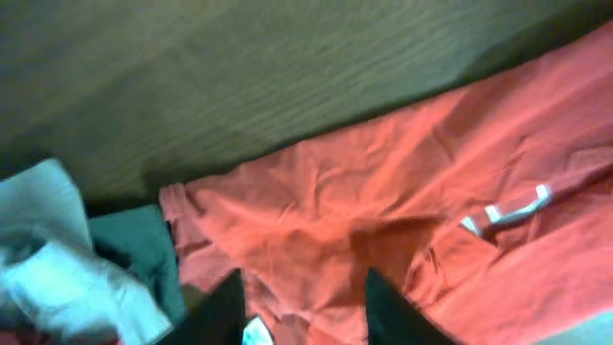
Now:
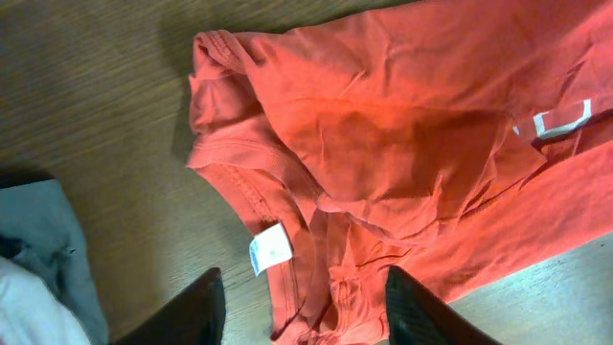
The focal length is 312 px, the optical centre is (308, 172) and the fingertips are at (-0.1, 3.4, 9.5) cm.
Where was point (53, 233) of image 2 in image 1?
[153, 252]
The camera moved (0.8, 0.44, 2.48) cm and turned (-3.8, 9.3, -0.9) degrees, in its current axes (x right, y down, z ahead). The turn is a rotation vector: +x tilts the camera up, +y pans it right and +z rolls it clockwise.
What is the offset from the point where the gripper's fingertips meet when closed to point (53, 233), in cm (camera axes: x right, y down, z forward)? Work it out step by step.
Match in image 1: (153, 252)
Lens distortion: small, but the shift is too small to rely on once the turn is undone
Estimated depth ≈ 23.1 cm
Right of the camera ≈ -19.2 cm
Down from the camera ≈ 4.6 cm
Offset = (right, down, depth) - fingertips = (-19.2, 4.6, 23.1) - (-0.1, 3.4, 9.5) = (-19.1, 1.2, 13.6) cm
Between the fingers? no
